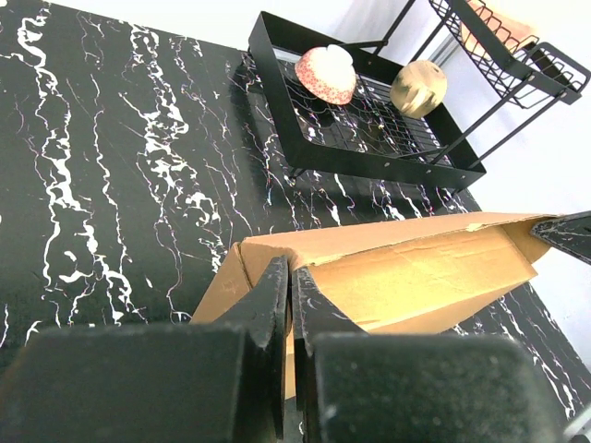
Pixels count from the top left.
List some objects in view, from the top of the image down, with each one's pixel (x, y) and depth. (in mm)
1. beige round object: [515, 34], 561 mm
2. red and white bowl: [329, 73], 590 mm
3. beige round object: [419, 87], 673 mm
4. black metal rack: [367, 137], 661 mm

